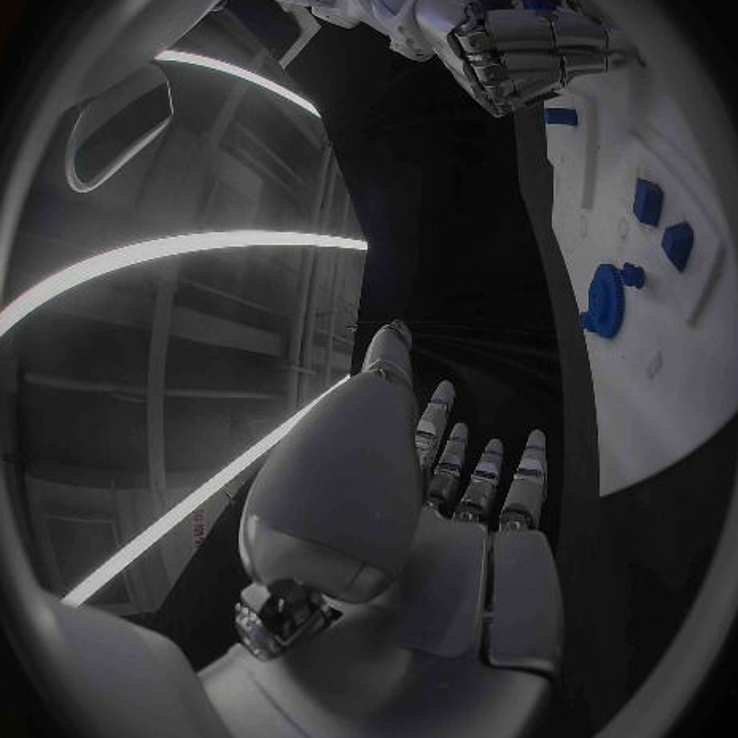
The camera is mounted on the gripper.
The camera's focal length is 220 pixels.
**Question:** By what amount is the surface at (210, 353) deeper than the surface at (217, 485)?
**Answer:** About 0.61m

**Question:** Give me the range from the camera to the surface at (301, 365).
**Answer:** About 2.13m

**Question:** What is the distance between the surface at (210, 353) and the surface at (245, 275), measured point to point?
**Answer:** About 0.73m

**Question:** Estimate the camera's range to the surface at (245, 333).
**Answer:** About 1.90m

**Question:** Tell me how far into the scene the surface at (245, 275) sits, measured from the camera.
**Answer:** About 2.00m

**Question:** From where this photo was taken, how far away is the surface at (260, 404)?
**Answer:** About 2.21m

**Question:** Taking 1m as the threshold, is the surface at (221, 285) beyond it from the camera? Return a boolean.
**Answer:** True

